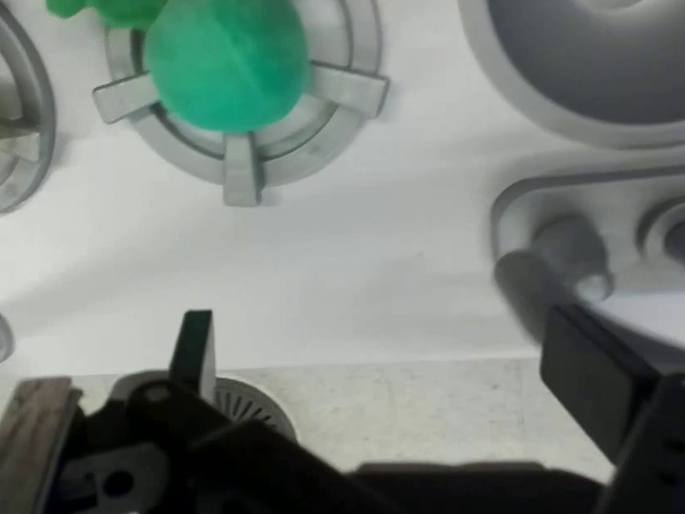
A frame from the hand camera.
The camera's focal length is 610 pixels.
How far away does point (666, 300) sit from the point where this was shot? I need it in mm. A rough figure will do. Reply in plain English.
312 mm or so.

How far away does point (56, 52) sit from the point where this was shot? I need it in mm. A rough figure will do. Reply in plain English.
301 mm or so.

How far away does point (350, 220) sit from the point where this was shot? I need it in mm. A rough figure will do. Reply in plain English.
319 mm or so.

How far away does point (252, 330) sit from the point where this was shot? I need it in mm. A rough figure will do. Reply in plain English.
349 mm or so.

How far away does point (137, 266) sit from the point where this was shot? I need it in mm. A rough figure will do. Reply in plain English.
342 mm or so.

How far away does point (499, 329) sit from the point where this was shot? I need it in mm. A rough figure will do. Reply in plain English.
333 mm or so.

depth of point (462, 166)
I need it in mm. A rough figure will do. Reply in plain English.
Roughly 304 mm from the viewpoint.

